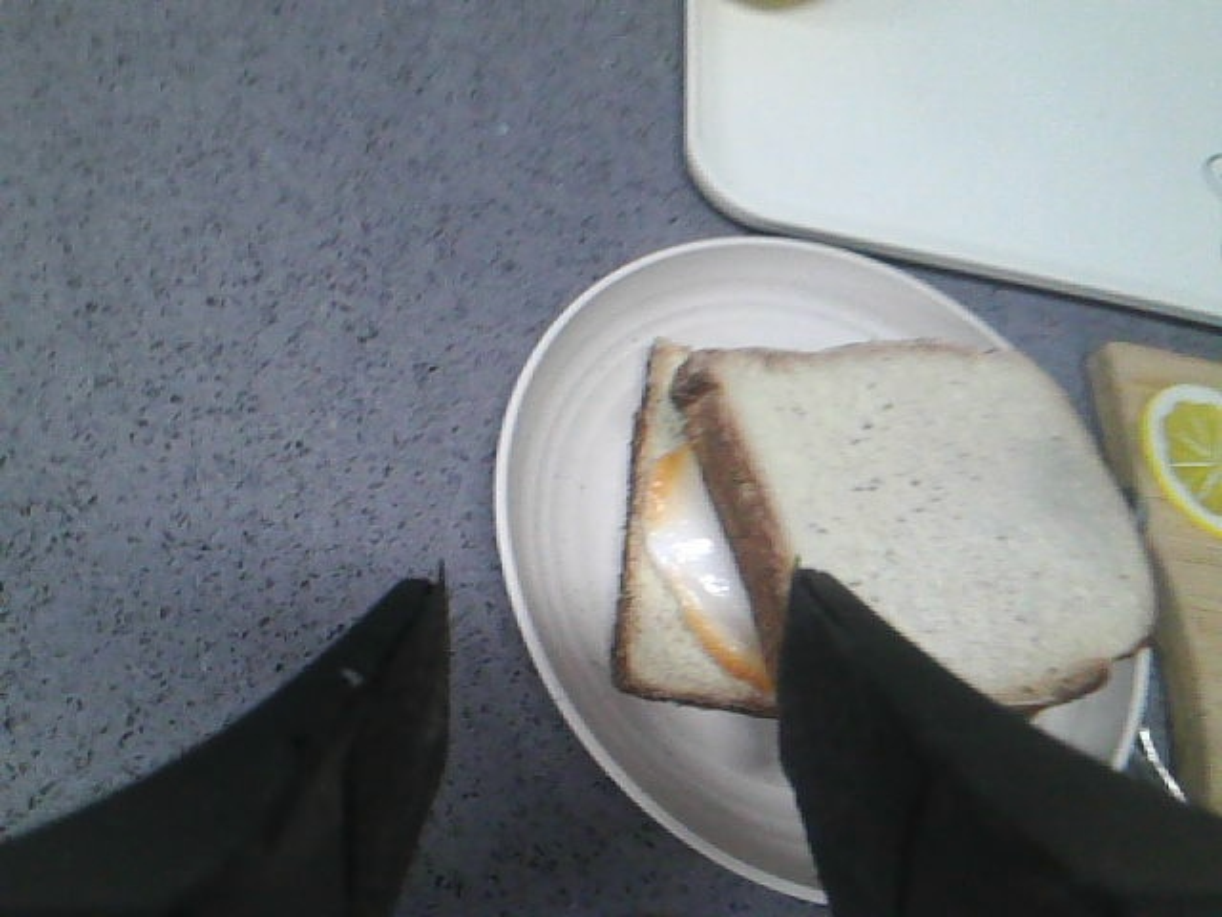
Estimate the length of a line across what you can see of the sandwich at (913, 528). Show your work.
Actual span ≈ 15.8 cm
Edge pixels: (627, 528), (1135, 528)
Span in pixels = 1135 − 627 = 508 px
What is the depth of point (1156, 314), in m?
0.38
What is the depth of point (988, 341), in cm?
31.8
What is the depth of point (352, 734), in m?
0.08
